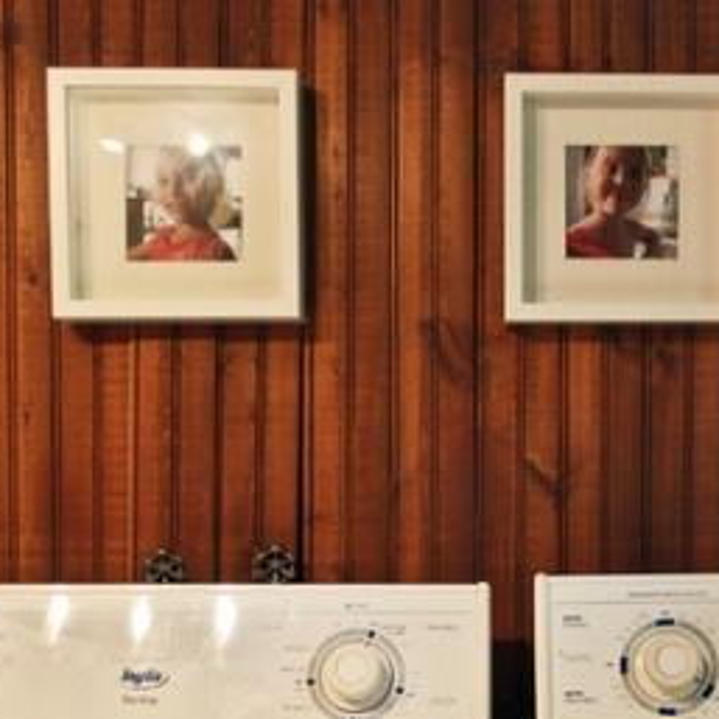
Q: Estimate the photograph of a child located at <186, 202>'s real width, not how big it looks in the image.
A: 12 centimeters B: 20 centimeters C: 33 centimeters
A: A
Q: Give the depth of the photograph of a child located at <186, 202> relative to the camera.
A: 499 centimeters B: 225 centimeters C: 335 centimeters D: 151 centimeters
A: D
